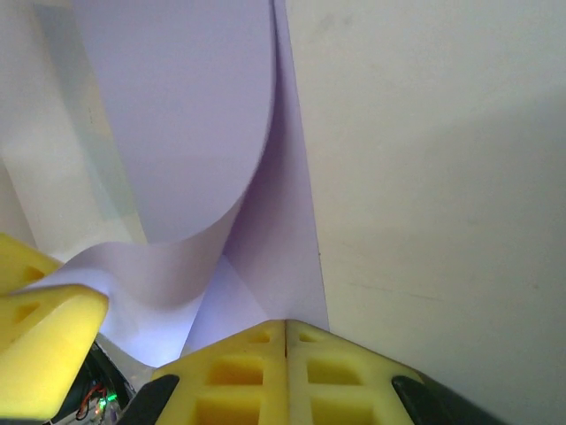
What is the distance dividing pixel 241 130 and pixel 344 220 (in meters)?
0.033

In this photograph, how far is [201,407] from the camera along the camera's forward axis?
2.36 inches

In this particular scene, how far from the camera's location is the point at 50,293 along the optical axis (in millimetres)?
94

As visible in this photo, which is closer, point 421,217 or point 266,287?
point 421,217

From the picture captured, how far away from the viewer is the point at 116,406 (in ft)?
1.323

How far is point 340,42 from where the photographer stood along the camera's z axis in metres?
0.056

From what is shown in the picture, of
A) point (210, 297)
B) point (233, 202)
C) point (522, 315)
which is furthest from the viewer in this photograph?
point (210, 297)

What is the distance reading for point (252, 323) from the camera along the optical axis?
10.8cm

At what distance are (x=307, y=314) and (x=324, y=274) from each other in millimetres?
15

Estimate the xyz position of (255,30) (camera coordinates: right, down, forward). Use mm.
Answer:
(-5, -36, 68)

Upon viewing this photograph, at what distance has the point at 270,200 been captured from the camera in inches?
3.25

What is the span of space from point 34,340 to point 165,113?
0.231 ft

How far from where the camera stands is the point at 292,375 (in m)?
0.064

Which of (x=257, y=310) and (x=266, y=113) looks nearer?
(x=266, y=113)

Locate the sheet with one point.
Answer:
(177, 115)

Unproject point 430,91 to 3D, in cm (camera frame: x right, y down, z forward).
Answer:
(2.1, -1.7, 4.9)

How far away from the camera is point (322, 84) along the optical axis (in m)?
0.061

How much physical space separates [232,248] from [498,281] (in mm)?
69
